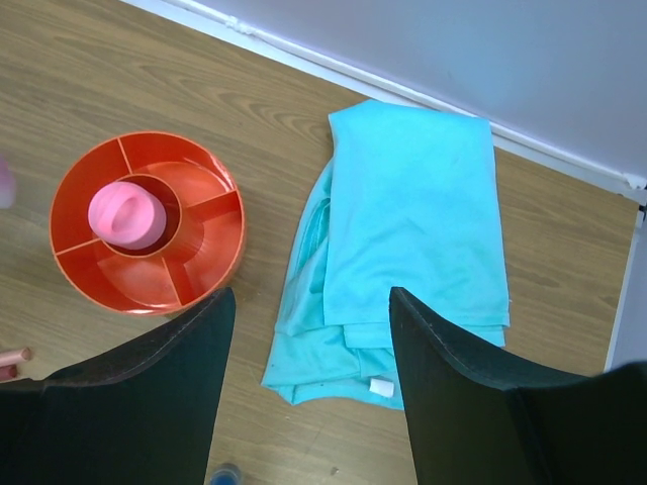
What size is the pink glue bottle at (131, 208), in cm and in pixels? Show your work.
Actual size ~ 4.3 cm
Endpoints: (113, 245), (142, 187)
Size in pixels = sqrt((142 - 113)**2 + (245 - 187)**2) = 65 px
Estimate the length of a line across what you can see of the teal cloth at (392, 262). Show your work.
Actual size ~ 22.8 cm
Endpoints: (294, 241), (507, 288)
Size in pixels = sqrt((507 - 294)**2 + (288 - 241)**2) = 218 px
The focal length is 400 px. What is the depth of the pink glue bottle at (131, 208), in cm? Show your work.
Distance from the camera = focal length * actual size / size in pixels = 400 * 4.3 / 65 = 26.5 cm
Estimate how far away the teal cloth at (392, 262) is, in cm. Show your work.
Distance from the camera = focal length * actual size / size in pixels = 400 * 22.8 / 218 = 41.8 cm
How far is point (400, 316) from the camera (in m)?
0.12
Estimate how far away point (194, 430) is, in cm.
10.4
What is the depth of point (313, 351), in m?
0.39
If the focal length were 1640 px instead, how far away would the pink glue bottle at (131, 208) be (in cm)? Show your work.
Distance from the camera = focal length * actual size / size in pixels = 1640 * 4.3 / 65 = 108.5 cm
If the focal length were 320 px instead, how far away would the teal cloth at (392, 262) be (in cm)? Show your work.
Distance from the camera = focal length * actual size / size in pixels = 320 * 22.8 / 218 = 33.5 cm
